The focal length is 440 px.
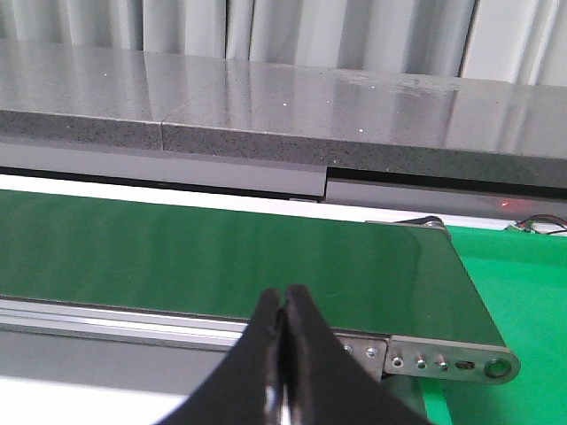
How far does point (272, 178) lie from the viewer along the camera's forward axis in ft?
1.971

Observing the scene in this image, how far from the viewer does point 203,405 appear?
6.5 cm

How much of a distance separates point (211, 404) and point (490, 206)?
2.002ft

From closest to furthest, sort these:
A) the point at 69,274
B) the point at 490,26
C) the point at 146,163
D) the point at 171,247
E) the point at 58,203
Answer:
the point at 69,274 < the point at 171,247 < the point at 58,203 < the point at 146,163 < the point at 490,26

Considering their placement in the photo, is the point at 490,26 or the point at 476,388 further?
the point at 490,26

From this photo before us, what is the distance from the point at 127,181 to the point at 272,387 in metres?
0.592

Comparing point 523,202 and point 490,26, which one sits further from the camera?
point 490,26

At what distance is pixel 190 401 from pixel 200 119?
554 millimetres

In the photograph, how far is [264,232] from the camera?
0.385 metres

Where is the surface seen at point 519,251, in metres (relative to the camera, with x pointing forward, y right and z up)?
(0.489, 0.265, -0.054)

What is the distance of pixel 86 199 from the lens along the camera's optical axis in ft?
1.368

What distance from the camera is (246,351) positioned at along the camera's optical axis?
0.082m

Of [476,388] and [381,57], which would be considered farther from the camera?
[381,57]

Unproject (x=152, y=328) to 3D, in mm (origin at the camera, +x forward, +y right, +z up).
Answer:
(290, -84, -84)

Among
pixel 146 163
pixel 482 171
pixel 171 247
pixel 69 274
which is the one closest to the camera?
pixel 69 274

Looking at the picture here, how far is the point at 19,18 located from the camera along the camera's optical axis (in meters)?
1.126

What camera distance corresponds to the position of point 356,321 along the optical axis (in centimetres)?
28.7

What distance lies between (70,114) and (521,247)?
1.871ft

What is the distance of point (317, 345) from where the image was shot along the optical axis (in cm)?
8.3

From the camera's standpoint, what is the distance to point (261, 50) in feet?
3.512

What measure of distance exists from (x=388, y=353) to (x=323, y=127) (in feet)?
1.246

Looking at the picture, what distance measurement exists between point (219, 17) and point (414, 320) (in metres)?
0.936

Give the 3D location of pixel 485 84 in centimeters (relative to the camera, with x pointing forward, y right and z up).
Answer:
(100.6, 46.8, 26.9)
